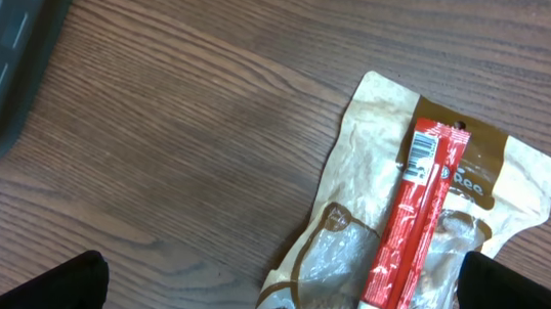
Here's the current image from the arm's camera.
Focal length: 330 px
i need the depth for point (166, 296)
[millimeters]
Estimated at 264 millimeters.
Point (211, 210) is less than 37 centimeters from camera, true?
yes
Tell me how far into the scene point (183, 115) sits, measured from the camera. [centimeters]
26.3 centimeters from the camera.
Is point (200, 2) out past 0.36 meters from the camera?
no
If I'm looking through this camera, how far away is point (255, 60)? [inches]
Its depth is about 10.2 inches.
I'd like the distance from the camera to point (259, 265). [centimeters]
Point (259, 265) sits about 25.8 centimeters away.
